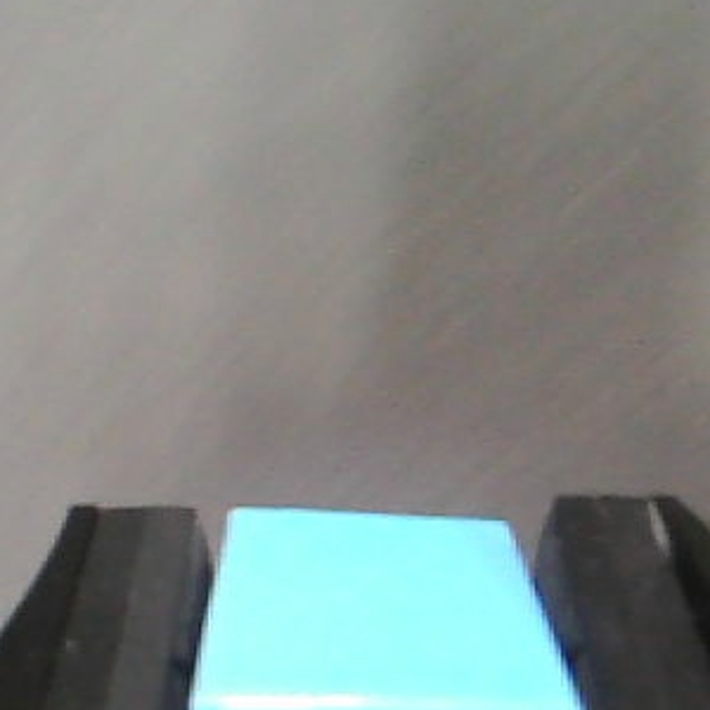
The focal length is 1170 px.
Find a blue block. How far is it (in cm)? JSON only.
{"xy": [379, 628], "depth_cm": 9.3}
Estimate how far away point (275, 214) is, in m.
0.200
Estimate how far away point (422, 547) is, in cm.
10.6
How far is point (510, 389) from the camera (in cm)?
19.8
